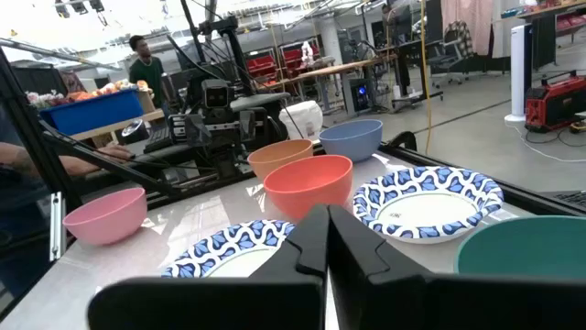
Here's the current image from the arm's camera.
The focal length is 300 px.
Question: If the camera pans left, will the resting patterned bowl near <422, 204> drift toward the middle of the frame?
Answer: no

Question: If the image centre were the origin and the x-axis pointed right, would the dark green bowl near <526, 247>'s x value be positive or negative?
Answer: positive

